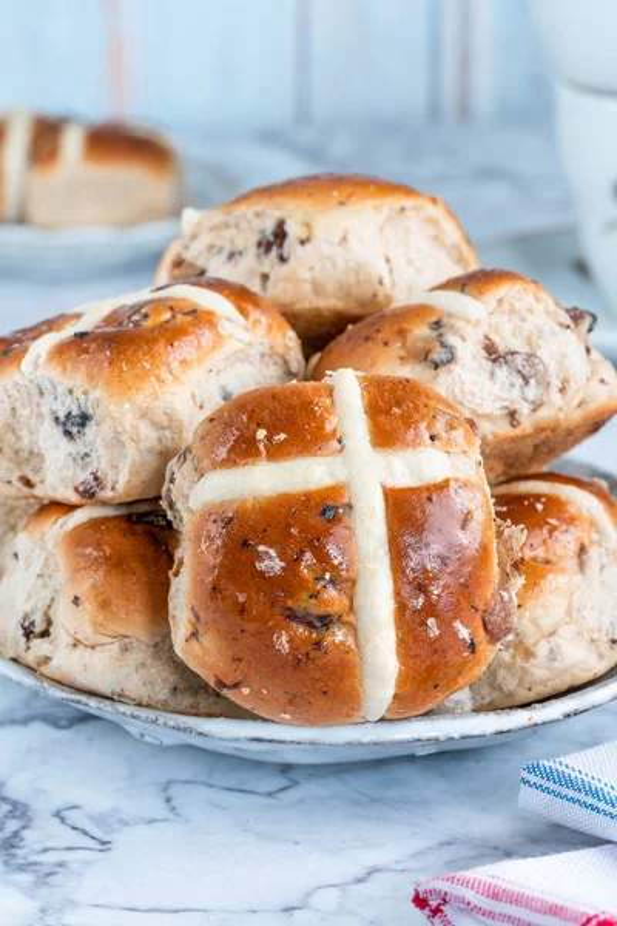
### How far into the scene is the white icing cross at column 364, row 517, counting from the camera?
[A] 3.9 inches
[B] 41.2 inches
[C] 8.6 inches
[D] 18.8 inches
[D]

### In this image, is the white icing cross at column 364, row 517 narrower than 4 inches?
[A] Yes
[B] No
[A]

